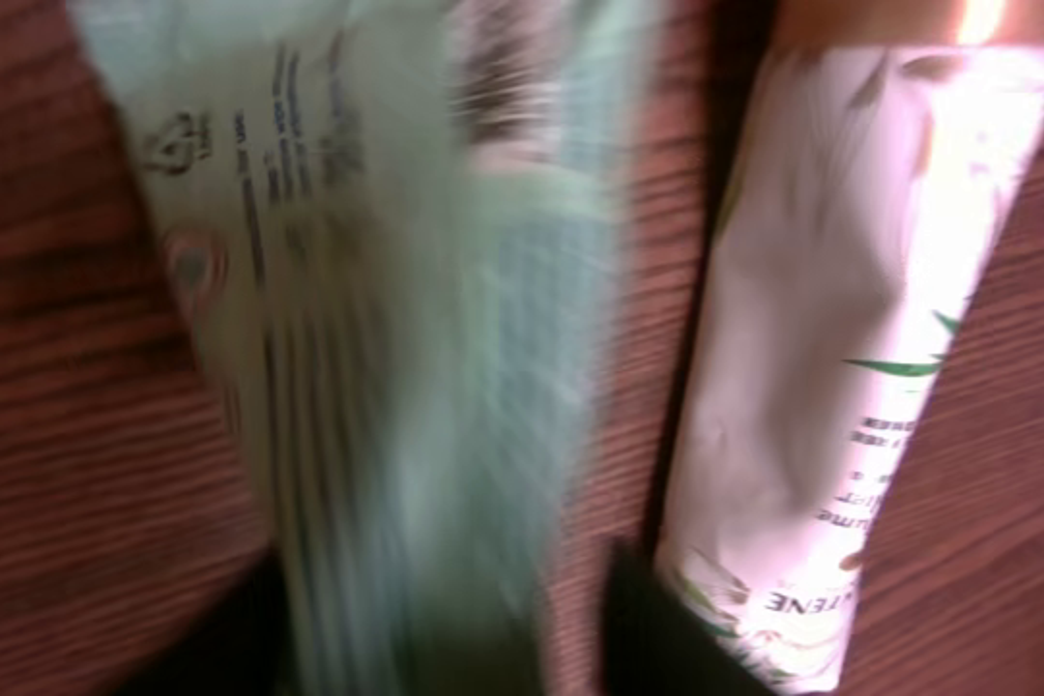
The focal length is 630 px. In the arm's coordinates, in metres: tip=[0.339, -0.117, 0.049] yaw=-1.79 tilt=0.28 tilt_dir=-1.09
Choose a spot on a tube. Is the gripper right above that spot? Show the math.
Tube: at (898, 103)
Going straight down, the gripper lands at: (381, 422)
Error right in the picture ≈ 0.083 m
Error up in the picture ≈ 0.070 m
Picture right, in the arm's axes = (cos(yaw), sin(yaw)) = (cos(-1.79), sin(-1.79)) = (-0.217, -0.976)
Picture up, in the arm's axes = (-sin(yaw), cos(yaw)) = (0.976, -0.217)
Move = error right × picture right + error up × picture up = 0.083 × (-0.217, -0.976) + 0.070 × (0.976, -0.217) = (0.050, -0.096) m
Goal = tip + move = (0.339, -0.117) + (0.050, -0.096) = (0.389, -0.213) m
Distance to move = √(0.050² + (-0.096)²) = 0.108 m
Lined up (within 0.02 m)? 0.108 ≥ 0.02, so no
